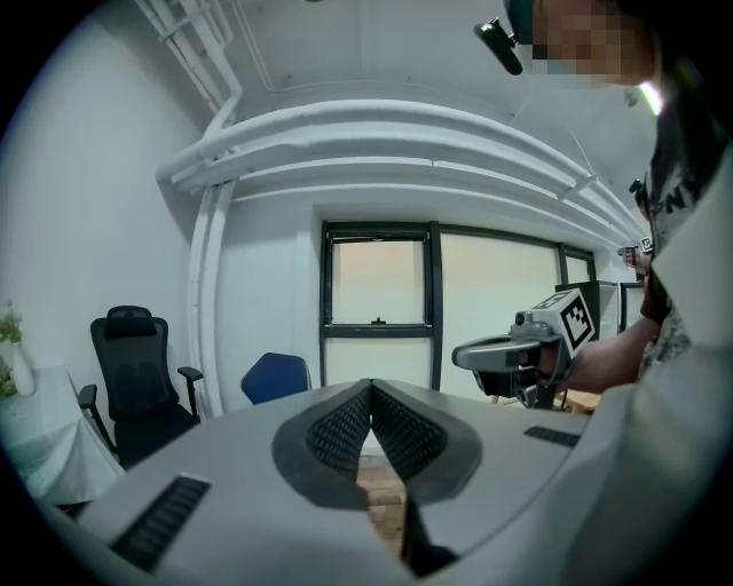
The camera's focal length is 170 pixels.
Along the camera's viewing axis, the blue chair at [275, 374] is 81.1 centimetres out.
Of the pair the point at [455, 335] and the point at [221, 353], the one farther out is the point at [455, 335].
From the camera's viewpoint, the closer of the point at [489, 203] and the point at [481, 287] is the point at [489, 203].
The range from the camera to the point at [465, 253] is 135.5 centimetres.
Measured from the camera, the point at [367, 158] is 93.9 centimetres away.
